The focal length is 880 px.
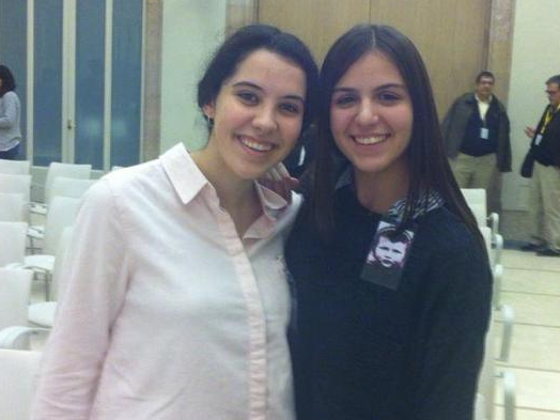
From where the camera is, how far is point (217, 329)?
4.71 ft

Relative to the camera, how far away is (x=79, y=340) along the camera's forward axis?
4.76ft

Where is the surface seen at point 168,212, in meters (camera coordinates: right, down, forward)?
(-0.19, 0.00, 1.48)

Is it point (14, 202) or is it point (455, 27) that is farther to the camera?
point (455, 27)

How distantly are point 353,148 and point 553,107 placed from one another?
7555 millimetres

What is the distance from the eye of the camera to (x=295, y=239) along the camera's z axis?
62.1 inches

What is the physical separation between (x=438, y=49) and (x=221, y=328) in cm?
871

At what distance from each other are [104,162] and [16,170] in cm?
299

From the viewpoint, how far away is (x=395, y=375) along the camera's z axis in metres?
1.43

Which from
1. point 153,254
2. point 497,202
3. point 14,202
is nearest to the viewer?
point 153,254

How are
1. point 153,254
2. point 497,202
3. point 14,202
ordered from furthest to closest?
point 497,202 → point 14,202 → point 153,254

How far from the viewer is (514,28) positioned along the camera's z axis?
9.20m

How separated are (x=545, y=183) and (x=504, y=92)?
119 cm

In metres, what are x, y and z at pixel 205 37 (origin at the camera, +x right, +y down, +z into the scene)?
(-0.85, -1.97, 10.02)

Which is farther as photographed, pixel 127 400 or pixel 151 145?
pixel 151 145

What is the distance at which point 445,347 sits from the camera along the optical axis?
138 centimetres

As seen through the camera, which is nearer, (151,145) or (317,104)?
(317,104)

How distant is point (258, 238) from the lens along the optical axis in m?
1.56

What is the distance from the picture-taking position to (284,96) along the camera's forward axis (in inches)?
60.2

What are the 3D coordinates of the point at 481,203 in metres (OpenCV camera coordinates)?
(1.40, -0.05, 6.13)

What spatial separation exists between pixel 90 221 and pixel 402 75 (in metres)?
0.57

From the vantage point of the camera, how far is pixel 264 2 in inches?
398

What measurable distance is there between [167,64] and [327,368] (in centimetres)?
905
